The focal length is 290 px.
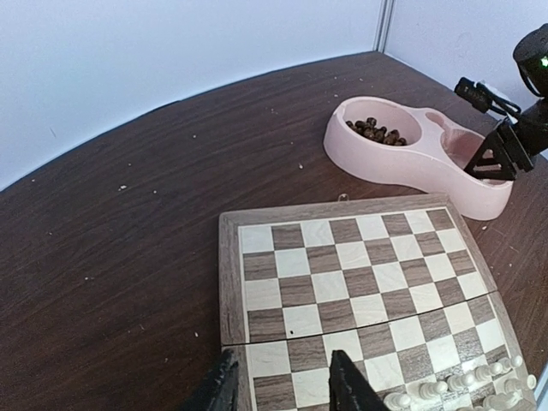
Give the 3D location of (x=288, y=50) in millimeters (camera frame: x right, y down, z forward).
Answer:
(16, -385, 607)

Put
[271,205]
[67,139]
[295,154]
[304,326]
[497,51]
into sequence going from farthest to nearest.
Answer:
[497,51]
[67,139]
[295,154]
[271,205]
[304,326]

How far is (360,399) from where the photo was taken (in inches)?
2.43

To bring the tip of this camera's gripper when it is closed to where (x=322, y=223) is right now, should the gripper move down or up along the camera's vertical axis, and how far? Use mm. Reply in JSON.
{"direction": "up", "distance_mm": 44}

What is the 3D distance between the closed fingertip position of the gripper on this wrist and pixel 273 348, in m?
0.139

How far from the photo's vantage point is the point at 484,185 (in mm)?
312

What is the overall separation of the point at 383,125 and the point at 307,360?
1.230 ft

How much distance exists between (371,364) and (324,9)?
0.723 meters

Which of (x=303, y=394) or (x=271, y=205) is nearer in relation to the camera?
(x=303, y=394)

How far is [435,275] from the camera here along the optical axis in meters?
0.262

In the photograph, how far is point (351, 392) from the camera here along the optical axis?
6.5 centimetres

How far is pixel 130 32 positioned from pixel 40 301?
1.453ft

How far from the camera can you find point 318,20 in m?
0.588

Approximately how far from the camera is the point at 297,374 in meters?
0.207

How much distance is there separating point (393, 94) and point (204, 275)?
0.518 metres

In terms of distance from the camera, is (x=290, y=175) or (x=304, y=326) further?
(x=290, y=175)

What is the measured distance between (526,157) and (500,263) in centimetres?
13.8

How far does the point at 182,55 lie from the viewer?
475 millimetres

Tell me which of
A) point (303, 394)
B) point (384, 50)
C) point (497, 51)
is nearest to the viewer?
point (303, 394)

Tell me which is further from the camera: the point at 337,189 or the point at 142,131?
the point at 142,131

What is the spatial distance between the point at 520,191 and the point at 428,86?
1.153 feet

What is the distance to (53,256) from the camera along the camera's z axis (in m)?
0.290

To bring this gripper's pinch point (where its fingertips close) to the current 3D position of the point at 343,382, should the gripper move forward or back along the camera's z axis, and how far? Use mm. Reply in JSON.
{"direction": "back", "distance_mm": 22}

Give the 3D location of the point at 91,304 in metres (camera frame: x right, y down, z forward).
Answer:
(-0.208, 0.098, 0.258)

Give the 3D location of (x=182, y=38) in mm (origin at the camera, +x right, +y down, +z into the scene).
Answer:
(-185, -329, 452)

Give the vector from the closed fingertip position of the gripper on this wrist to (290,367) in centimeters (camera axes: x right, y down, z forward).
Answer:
(0.6, 7.1, 11.7)

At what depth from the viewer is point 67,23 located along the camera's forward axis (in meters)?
0.304
